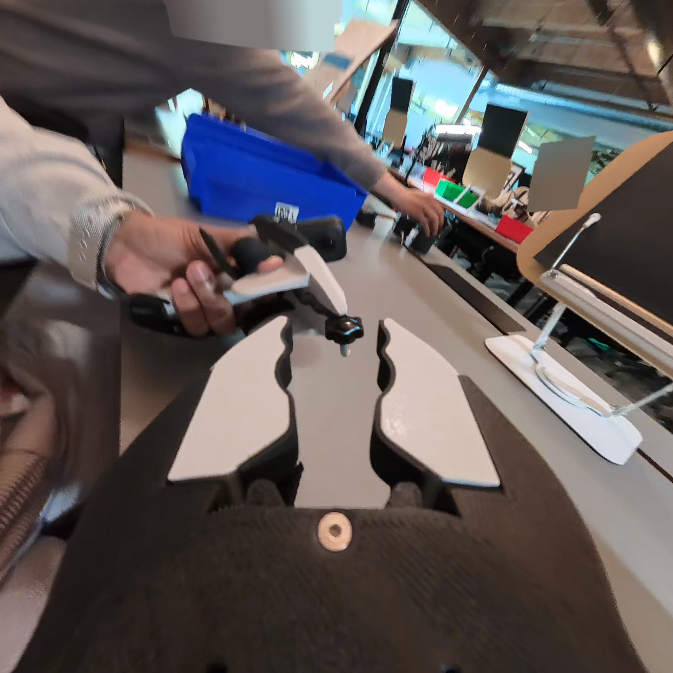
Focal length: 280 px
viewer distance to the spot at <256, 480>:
6 centimetres
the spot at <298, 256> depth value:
18 centimetres
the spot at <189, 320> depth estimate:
20 centimetres
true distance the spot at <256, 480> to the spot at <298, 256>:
15 centimetres
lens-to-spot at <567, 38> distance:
466 centimetres
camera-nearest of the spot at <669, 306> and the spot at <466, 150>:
the spot at <669, 306>
